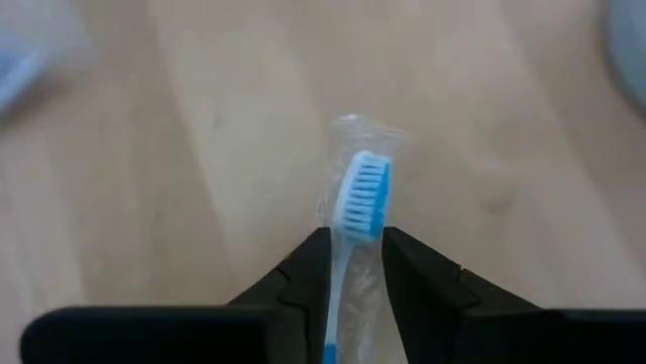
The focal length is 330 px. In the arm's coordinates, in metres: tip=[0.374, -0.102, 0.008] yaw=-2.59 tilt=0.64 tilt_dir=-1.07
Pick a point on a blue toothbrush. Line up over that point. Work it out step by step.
Blue toothbrush: pixel (361, 197)
Going straight down, the gripper lands at: (356, 239)
Gap right in the image ≈ 0.002 m
Gap up in the image ≈ 0.013 m
Image right, in the arm's axes = (cos(yaw), sin(yaw)) = (cos(-2.59), sin(-2.59)) = (-0.852, -0.524)
Image up, in the arm's axes = (-sin(yaw), cos(yaw)) = (0.524, -0.852)
Move = gap right × image right + gap up × image up = 0.002 × (-0.852, -0.524) + 0.013 × (0.524, -0.852) = (0.005, -0.012) m
New position = tip + move = (0.374, -0.102) + (0.005, -0.012) = (0.379, -0.114) m
Length of the move = √(0.005² + (-0.012)²) = 0.013 m
Lined up before moving (within 0.02 m)? 0.013 < 0.02, so yes
